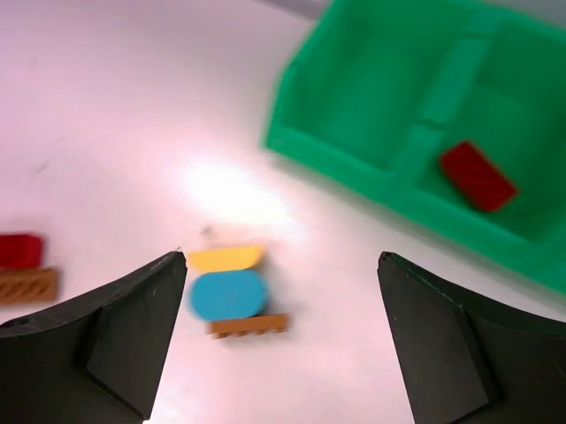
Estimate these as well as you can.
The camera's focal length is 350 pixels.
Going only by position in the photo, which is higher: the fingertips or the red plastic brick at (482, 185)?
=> the red plastic brick at (482, 185)
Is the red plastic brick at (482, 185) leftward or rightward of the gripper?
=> right
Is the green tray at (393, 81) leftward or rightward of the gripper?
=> right
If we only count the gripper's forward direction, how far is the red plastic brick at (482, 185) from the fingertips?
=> 12.8 cm
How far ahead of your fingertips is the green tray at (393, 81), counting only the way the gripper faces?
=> 24.6 cm
